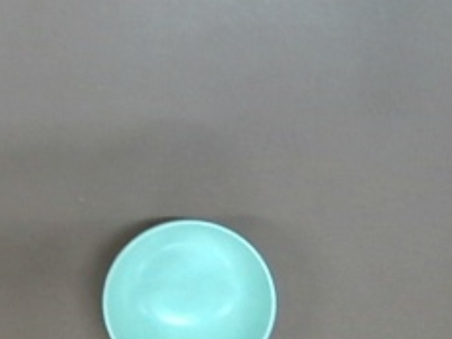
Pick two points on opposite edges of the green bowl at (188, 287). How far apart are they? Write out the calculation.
Physical size ≈ 13.7 cm
Edge pixels: (104, 302), (275, 302)
Size in pixels = 275 - 104 = 171 px
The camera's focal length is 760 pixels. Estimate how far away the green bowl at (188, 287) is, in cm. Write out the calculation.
Distance from the camera = focal length * physical size / size in pixels = 760 * 13.7 / 171 = 60.9 cm
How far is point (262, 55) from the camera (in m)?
0.62
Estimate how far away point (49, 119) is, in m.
0.63
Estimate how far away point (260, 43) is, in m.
0.62
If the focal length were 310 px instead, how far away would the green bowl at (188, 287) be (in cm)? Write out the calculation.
Distance from the camera = focal length * physical size / size in pixels = 310 * 13.7 / 171 = 24.8 cm
